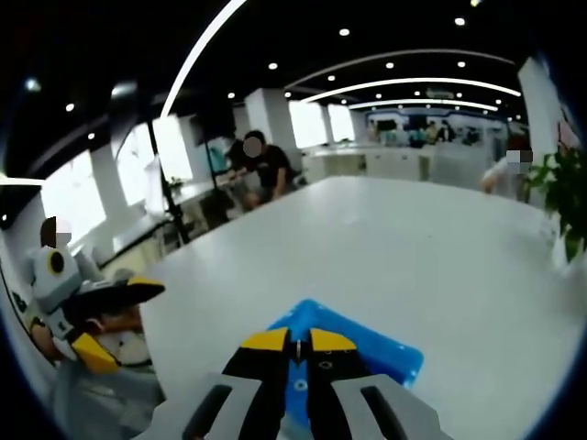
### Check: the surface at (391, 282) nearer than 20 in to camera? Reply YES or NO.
YES.

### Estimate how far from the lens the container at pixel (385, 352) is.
Approximately 168 mm.

